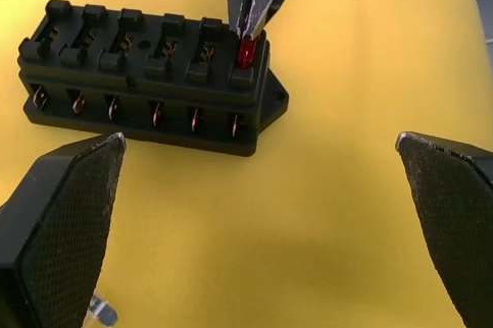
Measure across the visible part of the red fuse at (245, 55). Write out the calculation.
Actual size ≈ 1.1 cm
Opposite edges: (243, 68), (250, 39)
Apparent size = √((250 - 243)² + (68 - 39)²) = 30 px
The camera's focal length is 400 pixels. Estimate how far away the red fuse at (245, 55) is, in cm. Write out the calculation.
Distance from the camera = focal length · actual size / apparent size = 400 · 1.1 / 30 = 14.7 cm
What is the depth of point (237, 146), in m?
0.148
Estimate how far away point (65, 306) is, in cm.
6.7
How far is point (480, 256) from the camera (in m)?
0.070
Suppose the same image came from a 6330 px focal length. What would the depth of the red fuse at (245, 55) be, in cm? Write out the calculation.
Distance from the camera = focal length · actual size / apparent size = 6330 · 1.1 / 30 = 232.1 cm
